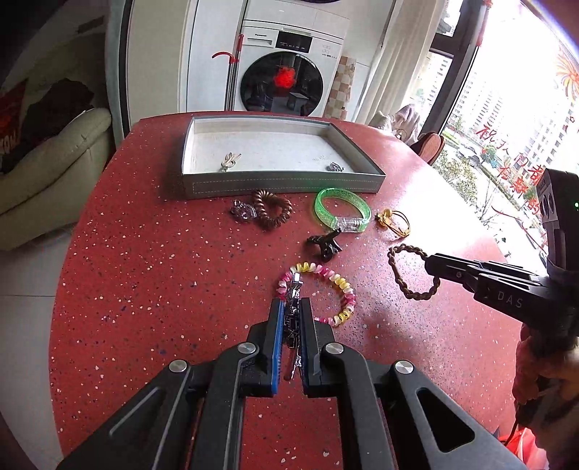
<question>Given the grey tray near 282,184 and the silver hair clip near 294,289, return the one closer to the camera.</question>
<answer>the silver hair clip</answer>
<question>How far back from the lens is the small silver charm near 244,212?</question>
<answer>0.236 metres</answer>
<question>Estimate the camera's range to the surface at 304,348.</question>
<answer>0.077 metres</answer>
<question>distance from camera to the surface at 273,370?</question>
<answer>0.066 metres</answer>
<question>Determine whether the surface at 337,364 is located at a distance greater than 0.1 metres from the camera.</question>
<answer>no</answer>
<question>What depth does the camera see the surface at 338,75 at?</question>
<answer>1.098 metres</answer>
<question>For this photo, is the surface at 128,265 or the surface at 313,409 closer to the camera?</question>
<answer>the surface at 313,409</answer>
